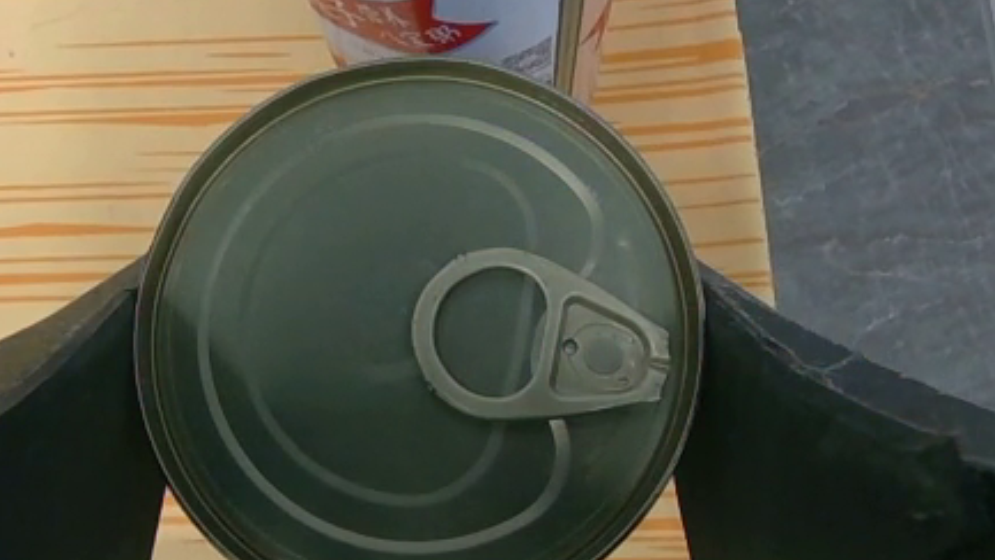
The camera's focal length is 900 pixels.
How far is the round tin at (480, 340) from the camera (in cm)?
11.5
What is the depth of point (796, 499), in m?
0.088
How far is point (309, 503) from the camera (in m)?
0.109
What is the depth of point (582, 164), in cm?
12.1
